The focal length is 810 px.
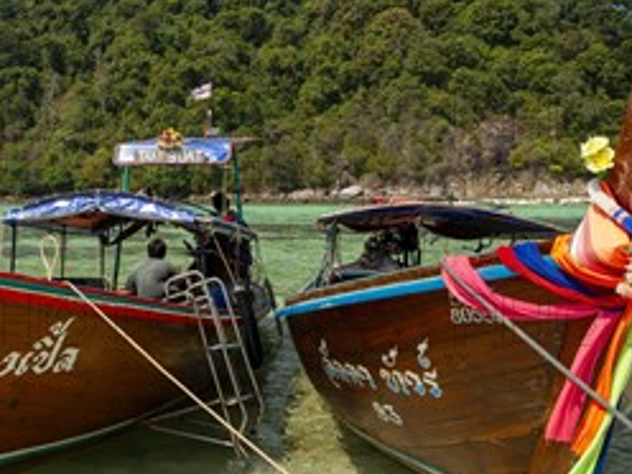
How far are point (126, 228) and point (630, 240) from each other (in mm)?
7382

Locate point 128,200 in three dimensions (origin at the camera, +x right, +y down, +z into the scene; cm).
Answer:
(-167, -32, 701)

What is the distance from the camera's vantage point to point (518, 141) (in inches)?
2697

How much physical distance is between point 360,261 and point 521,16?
73.2m

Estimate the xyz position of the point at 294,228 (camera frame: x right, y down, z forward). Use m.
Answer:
(-1.10, -0.43, 37.22)

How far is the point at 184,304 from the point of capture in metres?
7.44

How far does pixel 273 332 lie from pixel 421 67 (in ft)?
205

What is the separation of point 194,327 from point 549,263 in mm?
3982

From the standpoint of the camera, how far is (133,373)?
645 centimetres

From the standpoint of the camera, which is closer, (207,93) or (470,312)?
(470,312)

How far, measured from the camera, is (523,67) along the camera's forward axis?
72.7 m

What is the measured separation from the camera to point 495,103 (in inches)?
2811

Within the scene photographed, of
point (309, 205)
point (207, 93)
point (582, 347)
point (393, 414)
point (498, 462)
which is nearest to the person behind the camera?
point (582, 347)

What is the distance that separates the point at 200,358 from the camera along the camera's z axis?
780cm

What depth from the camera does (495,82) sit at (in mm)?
71295

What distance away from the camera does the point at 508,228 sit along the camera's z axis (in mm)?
8440

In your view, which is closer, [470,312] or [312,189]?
[470,312]

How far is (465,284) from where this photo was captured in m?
4.62

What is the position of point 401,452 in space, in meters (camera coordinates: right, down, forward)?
(0.61, 1.61, 6.37)

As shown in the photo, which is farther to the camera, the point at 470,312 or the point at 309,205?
the point at 309,205

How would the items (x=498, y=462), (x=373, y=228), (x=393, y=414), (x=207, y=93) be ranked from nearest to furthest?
(x=498, y=462) → (x=393, y=414) → (x=373, y=228) → (x=207, y=93)

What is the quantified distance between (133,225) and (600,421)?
6385 millimetres

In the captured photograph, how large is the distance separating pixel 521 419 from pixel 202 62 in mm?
72273
